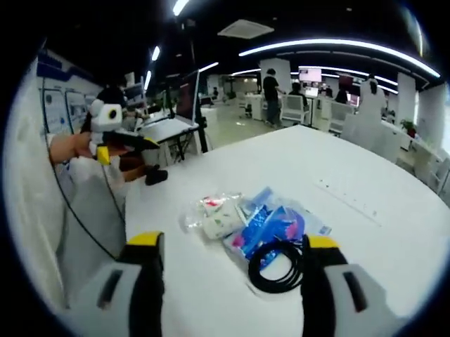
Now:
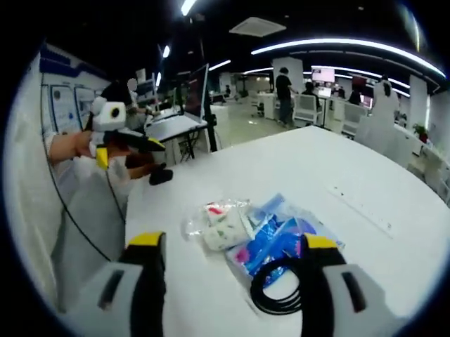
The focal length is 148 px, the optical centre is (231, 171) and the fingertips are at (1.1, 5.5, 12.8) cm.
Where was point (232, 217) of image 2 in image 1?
[227, 207]
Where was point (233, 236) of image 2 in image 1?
[229, 223]
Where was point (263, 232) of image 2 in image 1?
[255, 220]
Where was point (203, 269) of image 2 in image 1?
[203, 257]
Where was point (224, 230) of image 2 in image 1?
[221, 219]
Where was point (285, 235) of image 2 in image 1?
[275, 222]
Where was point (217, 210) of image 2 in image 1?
[213, 203]
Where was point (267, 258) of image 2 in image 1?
[260, 242]
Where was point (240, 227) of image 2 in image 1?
[235, 215]
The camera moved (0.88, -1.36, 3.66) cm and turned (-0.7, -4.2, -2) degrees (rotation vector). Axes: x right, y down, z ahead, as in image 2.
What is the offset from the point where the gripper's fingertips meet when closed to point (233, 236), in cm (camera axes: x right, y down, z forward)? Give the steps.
Same point in image 1: (229, 223)
Lens distortion: too large to triangulate
Depth ≈ 23.4 cm
Right of the camera ≈ 0.4 cm
Down from the camera ≈ 11.0 cm
Offset = (right, down, depth) − fingertips = (0.4, 11.0, 23.4) − (1.1, 5.5, 12.8) = (-0.7, 5.5, 10.6) cm
If I closed now, would that point be between the fingertips? no
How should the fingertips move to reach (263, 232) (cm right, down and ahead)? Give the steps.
Same point in image 1: (255, 220)
Lens distortion: too large to triangulate
Depth ≈ 27.3 cm
Right of the camera ≈ 6.4 cm
Down from the camera ≈ 12.3 cm
Offset = (right, down, depth) − fingertips = (6.4, 12.3, 27.3) − (1.1, 5.5, 12.8) = (5.3, 6.8, 14.5) cm
If I closed now, would that point be between the fingertips? no
